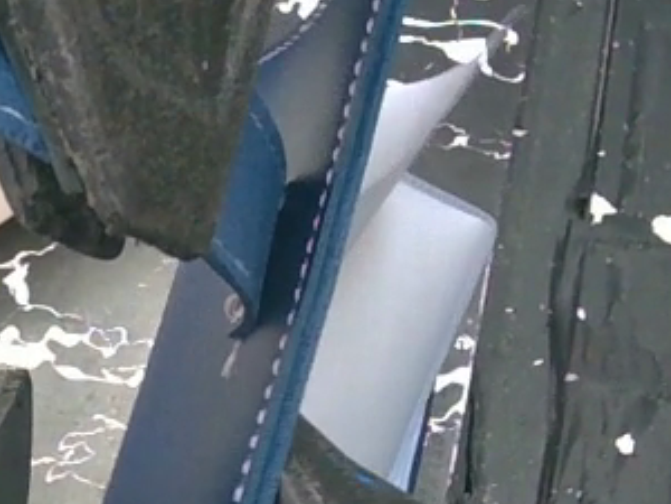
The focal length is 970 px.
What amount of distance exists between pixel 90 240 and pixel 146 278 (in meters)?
0.318

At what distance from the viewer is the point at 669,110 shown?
43.9cm

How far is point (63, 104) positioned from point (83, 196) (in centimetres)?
1.2

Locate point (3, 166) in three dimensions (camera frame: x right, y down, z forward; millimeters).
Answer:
(-30, -8, 83)

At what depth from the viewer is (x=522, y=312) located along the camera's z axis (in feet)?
1.323

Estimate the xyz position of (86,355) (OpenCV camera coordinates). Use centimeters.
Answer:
(-10.3, 4.3, 38.9)

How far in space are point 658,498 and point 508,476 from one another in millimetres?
51

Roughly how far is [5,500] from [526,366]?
0.986 ft

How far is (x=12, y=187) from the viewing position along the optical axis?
0.083 metres

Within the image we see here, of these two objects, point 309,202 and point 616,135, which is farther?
point 616,135

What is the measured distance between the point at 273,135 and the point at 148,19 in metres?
0.040

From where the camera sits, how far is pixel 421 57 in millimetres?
448

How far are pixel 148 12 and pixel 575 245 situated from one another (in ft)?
1.157

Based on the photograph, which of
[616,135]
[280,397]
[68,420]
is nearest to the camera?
[280,397]

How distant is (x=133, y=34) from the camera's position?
0.078 m

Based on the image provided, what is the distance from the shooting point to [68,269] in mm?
404

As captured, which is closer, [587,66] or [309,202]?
[309,202]

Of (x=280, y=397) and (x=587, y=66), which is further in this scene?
(x=587, y=66)

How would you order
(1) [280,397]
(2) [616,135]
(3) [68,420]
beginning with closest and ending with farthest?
(1) [280,397]
(3) [68,420]
(2) [616,135]

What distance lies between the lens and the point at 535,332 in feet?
1.312

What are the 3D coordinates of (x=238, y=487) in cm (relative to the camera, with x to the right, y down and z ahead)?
(-1.2, 2.8, 11.4)

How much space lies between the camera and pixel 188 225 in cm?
8.5

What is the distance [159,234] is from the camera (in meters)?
0.083
